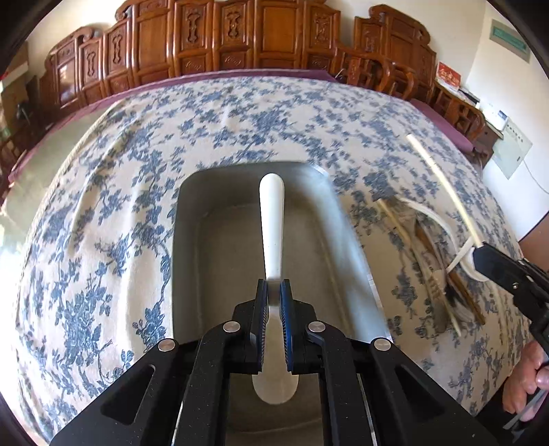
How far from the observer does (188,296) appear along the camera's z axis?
0.13 m

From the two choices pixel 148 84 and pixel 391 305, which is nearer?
pixel 391 305

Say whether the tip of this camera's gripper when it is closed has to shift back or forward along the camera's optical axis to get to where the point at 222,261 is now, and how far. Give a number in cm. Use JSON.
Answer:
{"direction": "forward", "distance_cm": 4.5}

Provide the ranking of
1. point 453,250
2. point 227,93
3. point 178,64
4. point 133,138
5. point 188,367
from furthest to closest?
point 178,64, point 227,93, point 133,138, point 453,250, point 188,367

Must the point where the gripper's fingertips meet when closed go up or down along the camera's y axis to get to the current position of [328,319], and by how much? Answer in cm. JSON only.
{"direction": "down", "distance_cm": 3.4}

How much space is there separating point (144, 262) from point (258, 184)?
0.426 feet

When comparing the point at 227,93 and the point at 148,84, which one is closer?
the point at 227,93

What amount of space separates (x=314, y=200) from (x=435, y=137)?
50.5 cm

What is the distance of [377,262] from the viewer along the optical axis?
18.8 centimetres

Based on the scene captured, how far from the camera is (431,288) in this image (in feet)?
0.57

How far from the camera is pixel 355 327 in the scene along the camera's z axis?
0.14m

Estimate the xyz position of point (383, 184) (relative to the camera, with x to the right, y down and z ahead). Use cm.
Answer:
(14.6, -6.6, 25.2)

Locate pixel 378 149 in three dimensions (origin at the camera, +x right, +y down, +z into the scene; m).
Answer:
(0.174, -0.140, 0.301)

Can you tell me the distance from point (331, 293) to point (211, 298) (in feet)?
0.32

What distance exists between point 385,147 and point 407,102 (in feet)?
1.58

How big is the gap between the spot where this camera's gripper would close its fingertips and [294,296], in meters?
0.04

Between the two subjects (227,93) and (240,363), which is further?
(227,93)

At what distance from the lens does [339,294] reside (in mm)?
165

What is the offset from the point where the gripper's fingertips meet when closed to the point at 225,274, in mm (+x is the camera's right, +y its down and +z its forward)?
(-40, -1, 39)

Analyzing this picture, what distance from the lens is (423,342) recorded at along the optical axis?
143mm

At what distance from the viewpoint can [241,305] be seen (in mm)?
98

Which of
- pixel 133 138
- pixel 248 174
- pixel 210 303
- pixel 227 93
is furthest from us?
pixel 227 93

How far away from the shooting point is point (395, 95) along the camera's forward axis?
2.199ft

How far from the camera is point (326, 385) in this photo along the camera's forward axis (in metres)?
0.05

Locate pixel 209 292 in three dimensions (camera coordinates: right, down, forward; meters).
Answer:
(-0.052, 0.048, 0.160)

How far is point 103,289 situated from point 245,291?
5.56 inches

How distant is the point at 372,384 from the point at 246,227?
0.16 meters
